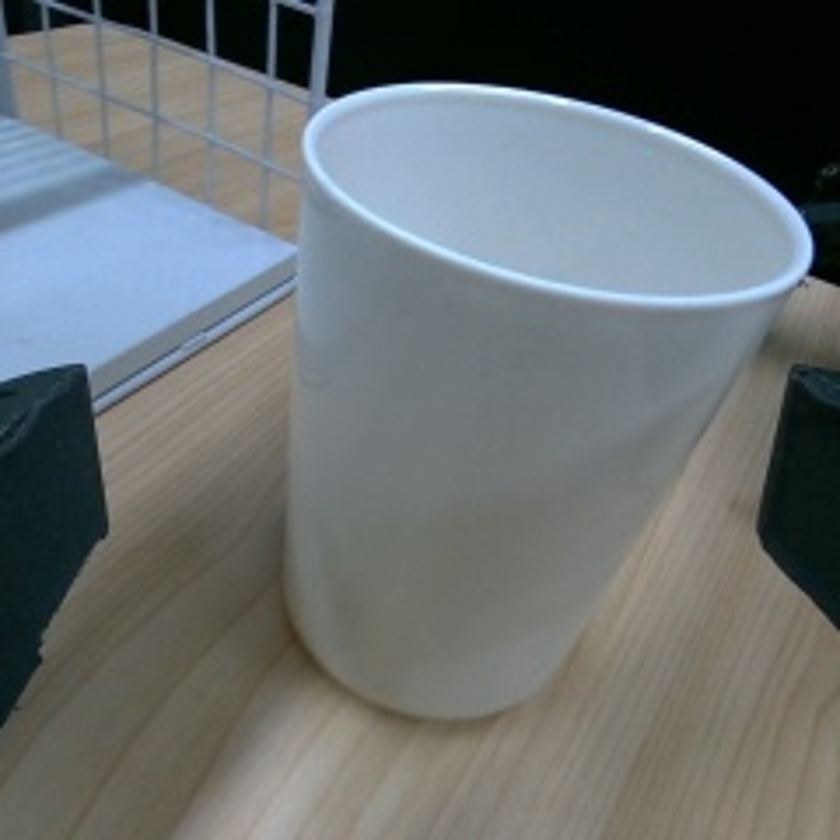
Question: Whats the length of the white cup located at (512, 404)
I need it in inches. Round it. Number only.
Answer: 4

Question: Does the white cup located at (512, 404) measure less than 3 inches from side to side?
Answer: yes

